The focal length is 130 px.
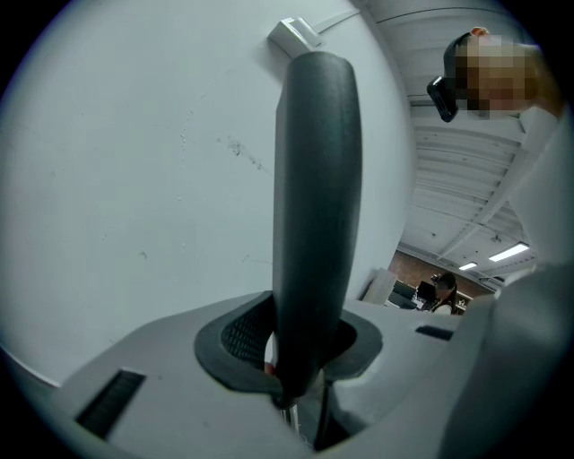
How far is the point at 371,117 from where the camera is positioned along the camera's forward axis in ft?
1.186

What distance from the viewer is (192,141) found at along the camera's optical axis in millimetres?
133

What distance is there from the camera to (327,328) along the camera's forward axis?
63mm

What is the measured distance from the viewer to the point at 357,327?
2.29 inches

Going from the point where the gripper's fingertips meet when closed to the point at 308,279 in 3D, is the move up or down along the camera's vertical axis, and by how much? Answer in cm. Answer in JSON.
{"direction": "up", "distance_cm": 3.2}

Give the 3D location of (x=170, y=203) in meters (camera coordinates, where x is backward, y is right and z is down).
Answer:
(-0.140, -0.148, -0.032)

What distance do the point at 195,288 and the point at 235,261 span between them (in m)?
0.083

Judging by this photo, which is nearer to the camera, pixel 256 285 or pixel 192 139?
pixel 192 139

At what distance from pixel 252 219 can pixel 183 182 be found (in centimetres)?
11.6

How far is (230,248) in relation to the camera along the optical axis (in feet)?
0.689

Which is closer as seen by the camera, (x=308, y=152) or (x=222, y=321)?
(x=308, y=152)

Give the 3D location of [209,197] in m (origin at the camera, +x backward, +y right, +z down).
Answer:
(-0.170, -0.107, -0.042)

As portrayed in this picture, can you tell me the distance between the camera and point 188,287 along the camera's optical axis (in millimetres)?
180

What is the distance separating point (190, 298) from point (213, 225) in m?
0.134

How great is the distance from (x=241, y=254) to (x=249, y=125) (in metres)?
0.208

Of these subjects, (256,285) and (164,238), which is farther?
(256,285)

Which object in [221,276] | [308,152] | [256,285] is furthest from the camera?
[256,285]

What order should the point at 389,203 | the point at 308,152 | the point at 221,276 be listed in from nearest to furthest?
1. the point at 308,152
2. the point at 221,276
3. the point at 389,203

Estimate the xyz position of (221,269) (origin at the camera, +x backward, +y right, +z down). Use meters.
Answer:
(-0.210, -0.110, 0.069)

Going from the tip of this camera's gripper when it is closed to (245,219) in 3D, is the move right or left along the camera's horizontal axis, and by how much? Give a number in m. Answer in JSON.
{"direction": "left", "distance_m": 0.075}

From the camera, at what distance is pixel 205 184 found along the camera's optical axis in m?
0.162

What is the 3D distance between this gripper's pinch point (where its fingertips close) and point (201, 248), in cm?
15.5

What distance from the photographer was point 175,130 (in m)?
0.115

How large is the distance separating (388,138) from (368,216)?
16.62 inches

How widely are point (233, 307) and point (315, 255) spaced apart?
2.77 inches

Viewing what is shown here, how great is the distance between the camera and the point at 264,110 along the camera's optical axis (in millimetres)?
172

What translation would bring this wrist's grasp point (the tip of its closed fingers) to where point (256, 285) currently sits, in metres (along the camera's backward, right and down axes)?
(-0.156, -0.071, 0.066)
